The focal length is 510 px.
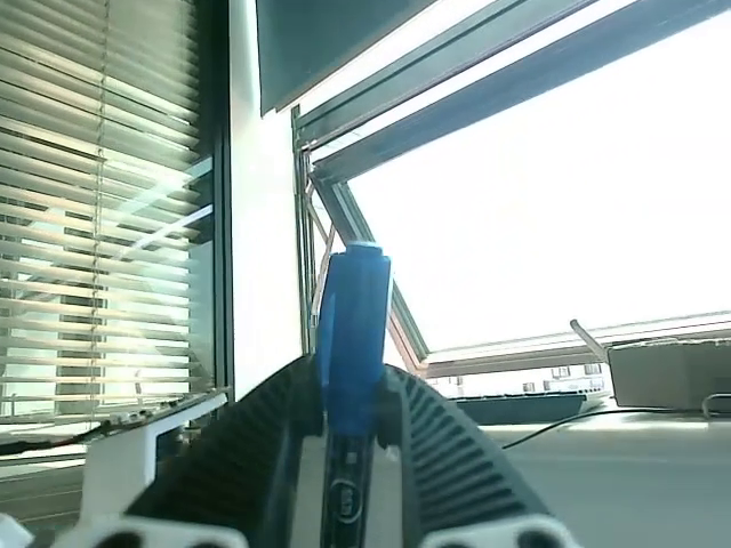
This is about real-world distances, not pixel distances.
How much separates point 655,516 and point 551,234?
1.564 feet

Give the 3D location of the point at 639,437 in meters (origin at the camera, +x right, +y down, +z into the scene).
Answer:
(0.191, 0.120, 0.378)

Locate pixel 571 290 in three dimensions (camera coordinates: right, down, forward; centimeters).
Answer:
(30.5, 2.5, 81.6)

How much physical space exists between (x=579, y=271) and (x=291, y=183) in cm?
49.2

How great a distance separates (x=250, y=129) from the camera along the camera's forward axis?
870mm

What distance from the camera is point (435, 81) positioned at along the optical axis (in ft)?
2.552

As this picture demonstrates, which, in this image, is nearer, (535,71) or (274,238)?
(535,71)

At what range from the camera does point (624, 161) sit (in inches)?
27.96

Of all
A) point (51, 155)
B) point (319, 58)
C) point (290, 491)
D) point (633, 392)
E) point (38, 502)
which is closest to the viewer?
point (290, 491)

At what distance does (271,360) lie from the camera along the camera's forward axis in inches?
31.10

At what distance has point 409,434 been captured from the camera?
0.329 feet

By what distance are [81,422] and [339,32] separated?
24.66 inches

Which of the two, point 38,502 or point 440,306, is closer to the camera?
point 38,502

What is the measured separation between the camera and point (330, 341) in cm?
11.5

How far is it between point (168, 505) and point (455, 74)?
775 millimetres

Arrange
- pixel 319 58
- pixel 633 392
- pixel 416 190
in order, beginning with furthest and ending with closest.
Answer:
pixel 416 190 > pixel 319 58 > pixel 633 392

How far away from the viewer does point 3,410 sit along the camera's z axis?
58.4 cm

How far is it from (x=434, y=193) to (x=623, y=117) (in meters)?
0.305

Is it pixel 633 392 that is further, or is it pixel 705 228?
pixel 705 228

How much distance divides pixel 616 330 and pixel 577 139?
0.291 meters

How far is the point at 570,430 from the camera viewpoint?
1.346 feet

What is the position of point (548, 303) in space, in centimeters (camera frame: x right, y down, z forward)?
(27.8, 4.7, 84.3)

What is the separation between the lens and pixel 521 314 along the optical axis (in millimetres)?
877
